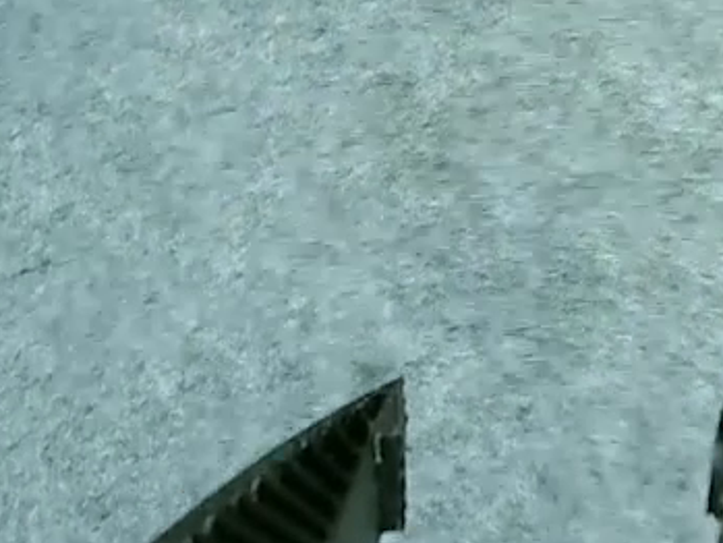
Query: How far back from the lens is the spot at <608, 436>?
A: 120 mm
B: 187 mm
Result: B
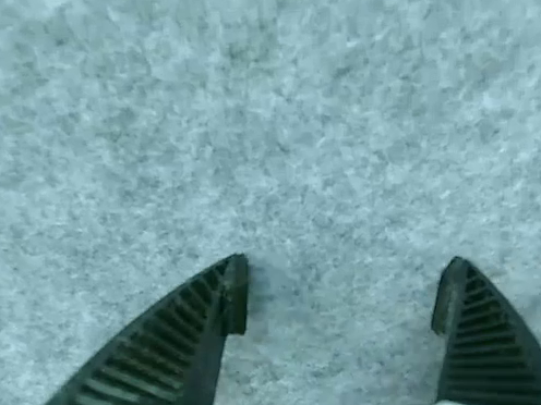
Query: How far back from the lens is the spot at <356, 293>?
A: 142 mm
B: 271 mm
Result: A
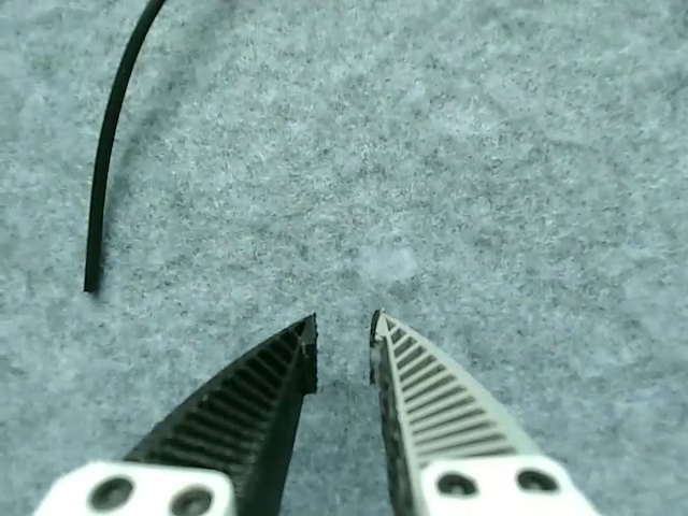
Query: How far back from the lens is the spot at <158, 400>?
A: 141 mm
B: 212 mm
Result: A
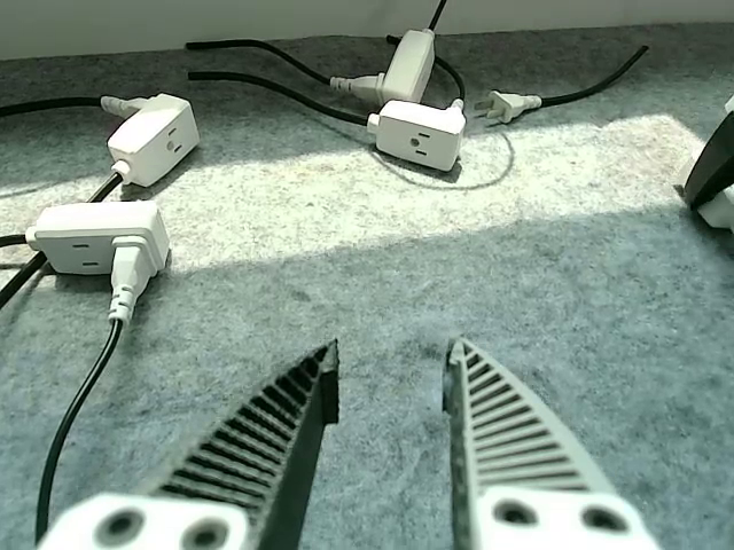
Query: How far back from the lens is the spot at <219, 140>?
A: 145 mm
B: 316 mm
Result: B
